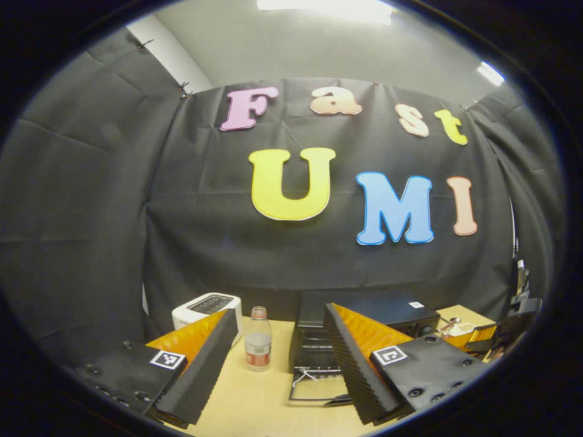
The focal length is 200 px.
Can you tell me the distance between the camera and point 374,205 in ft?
2.364

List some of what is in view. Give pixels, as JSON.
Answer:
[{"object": "table", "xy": [255, 400]}]

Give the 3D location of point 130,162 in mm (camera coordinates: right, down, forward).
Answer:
(-687, -288, 591)

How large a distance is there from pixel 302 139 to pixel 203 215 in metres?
0.568

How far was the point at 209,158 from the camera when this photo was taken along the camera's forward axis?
800 mm

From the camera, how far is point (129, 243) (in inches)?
23.31

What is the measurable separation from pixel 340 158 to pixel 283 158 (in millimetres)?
240

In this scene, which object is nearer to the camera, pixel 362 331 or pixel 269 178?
pixel 362 331

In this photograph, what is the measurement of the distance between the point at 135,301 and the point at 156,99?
1.234 meters

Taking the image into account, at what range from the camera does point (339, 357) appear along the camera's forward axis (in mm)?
85

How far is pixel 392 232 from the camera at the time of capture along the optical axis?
698mm

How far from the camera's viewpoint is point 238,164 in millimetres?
785

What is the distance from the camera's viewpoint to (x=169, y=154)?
0.802 meters

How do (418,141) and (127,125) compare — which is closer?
(127,125)

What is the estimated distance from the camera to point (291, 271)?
705mm

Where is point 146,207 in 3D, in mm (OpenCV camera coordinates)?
(-684, -64, 736)

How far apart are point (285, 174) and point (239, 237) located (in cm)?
33.9

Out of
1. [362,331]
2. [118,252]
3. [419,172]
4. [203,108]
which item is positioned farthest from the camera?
[203,108]
